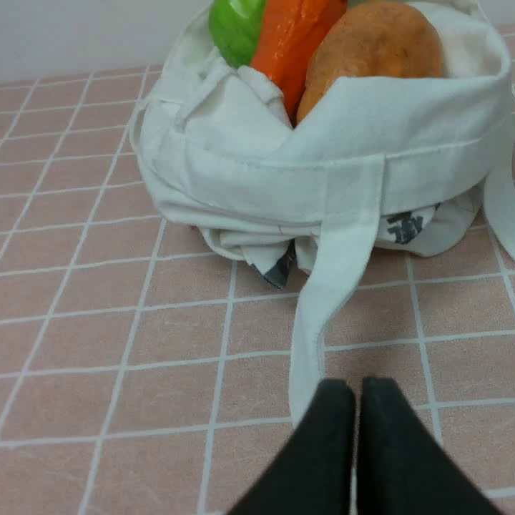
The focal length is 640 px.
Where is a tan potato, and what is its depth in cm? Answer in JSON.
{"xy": [383, 41], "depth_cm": 29.3}
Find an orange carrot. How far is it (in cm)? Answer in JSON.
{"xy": [287, 33], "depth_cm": 32.0}
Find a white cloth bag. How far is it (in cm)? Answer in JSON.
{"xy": [399, 147], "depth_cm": 27.1}
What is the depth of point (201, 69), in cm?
37.0
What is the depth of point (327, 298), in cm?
26.2
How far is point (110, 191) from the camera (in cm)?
42.3
